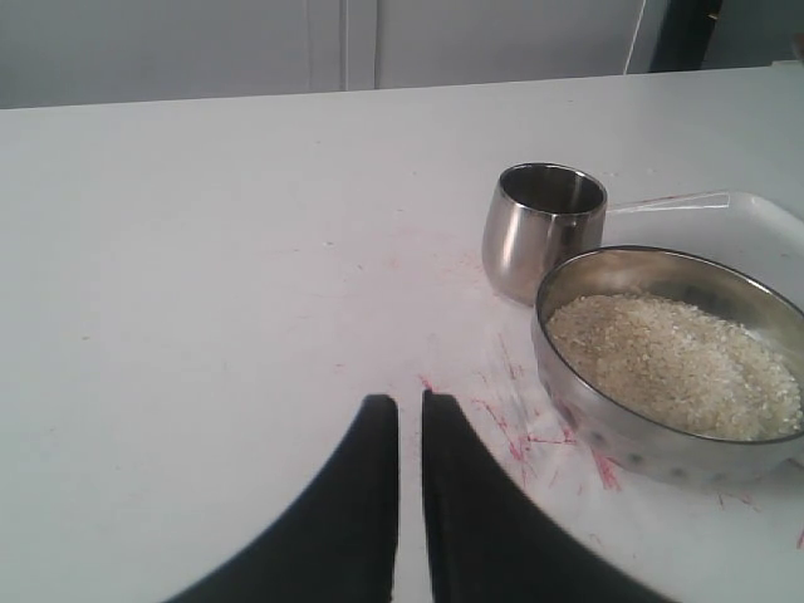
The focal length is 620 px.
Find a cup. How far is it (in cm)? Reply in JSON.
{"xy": [542, 233], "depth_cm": 42.7}
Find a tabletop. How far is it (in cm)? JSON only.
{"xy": [187, 251], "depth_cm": 50.5}
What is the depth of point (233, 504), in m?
0.33
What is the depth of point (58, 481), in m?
0.34
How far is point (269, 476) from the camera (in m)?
0.34
